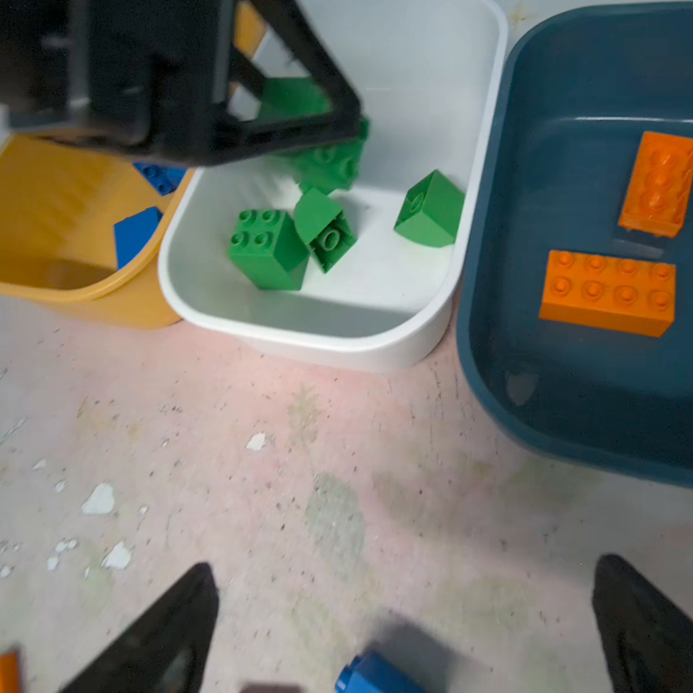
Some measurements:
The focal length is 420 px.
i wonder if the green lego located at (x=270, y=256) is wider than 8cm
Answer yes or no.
no
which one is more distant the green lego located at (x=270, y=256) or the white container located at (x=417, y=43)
the white container
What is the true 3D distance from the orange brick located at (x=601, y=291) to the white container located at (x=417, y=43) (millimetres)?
218mm
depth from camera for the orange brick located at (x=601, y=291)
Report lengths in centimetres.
21.7cm
